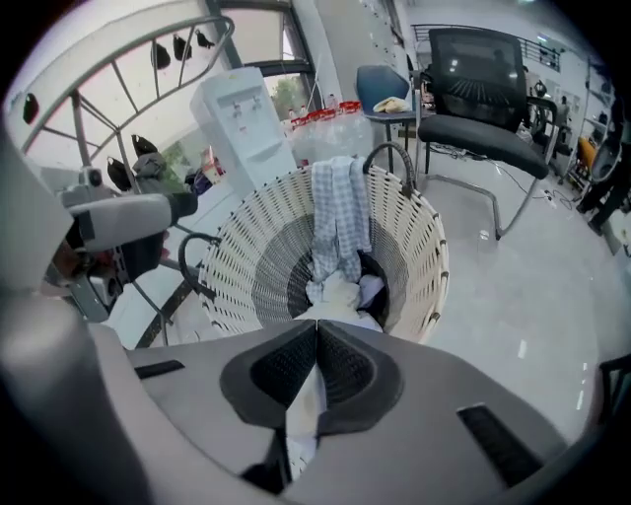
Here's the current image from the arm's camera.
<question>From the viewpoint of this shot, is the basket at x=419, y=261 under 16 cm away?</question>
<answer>No</answer>
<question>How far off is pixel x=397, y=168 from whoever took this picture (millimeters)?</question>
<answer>The camera sees pixel x=397, y=168 at a depth of 1043 mm.</answer>
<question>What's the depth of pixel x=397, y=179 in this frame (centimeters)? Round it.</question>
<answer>Relative to the camera, pixel x=397, y=179 sits at a depth of 22 cm.</answer>
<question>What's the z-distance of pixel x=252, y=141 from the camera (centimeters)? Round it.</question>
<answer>Along the camera's viewing axis, pixel x=252, y=141 is 57 cm out.</answer>
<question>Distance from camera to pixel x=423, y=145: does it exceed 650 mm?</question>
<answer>Yes</answer>
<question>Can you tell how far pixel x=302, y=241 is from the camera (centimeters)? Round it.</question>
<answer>Relative to the camera, pixel x=302, y=241 sits at a depth of 51 cm.</answer>
